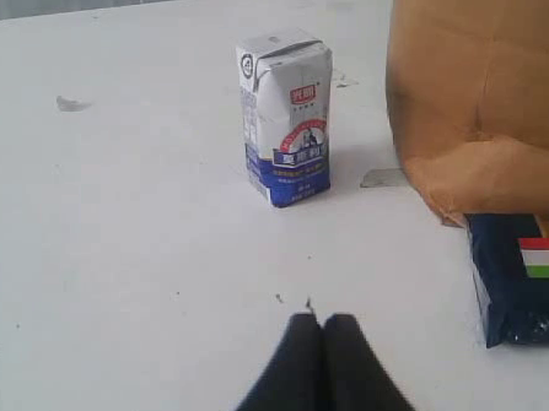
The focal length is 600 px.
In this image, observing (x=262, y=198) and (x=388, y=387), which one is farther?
(x=262, y=198)

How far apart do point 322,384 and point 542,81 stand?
0.259 metres

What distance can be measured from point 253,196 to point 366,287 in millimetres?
108

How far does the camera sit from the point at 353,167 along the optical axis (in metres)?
0.427

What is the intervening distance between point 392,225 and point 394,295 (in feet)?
0.199

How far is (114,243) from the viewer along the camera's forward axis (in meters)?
0.372

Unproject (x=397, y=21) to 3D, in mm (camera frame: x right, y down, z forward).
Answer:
(74, -110, 357)

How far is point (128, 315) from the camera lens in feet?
1.072

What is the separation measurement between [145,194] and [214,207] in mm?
50

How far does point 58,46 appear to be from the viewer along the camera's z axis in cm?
59.9

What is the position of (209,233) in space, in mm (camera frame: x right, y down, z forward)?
(-40, 17, 376)

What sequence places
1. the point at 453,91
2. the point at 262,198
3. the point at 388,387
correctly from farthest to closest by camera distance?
1. the point at 262,198
2. the point at 453,91
3. the point at 388,387

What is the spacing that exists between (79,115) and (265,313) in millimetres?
263

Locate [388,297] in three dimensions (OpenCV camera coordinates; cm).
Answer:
(6.3, 5.0, 32.8)

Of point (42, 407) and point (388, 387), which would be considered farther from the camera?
point (42, 407)

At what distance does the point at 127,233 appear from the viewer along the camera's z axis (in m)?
0.379

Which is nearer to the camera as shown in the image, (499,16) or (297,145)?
(499,16)

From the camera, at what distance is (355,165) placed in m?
0.430

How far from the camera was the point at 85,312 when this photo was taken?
0.330m

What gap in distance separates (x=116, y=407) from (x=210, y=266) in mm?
96

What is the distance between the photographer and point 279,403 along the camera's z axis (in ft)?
0.275

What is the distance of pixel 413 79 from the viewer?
1.183 feet

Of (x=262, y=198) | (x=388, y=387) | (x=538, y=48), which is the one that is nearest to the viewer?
(x=388, y=387)
